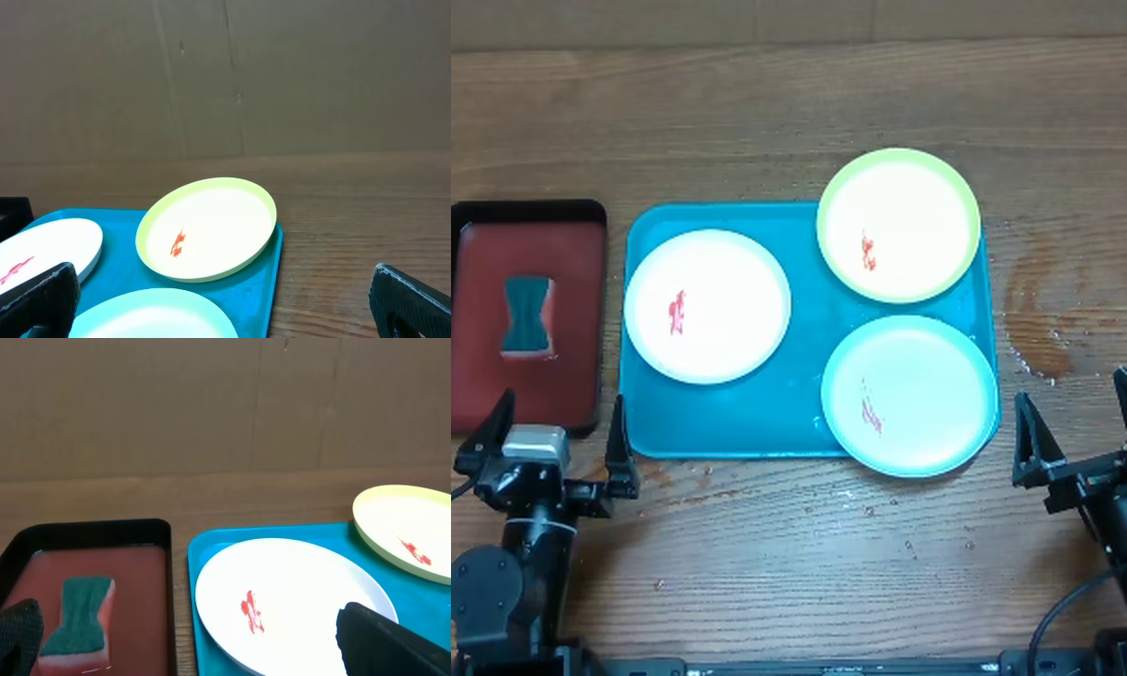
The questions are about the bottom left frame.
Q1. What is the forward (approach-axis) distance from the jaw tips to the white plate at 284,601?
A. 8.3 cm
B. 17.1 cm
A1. B

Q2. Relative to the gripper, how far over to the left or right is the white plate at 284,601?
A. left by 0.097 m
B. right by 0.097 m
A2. B

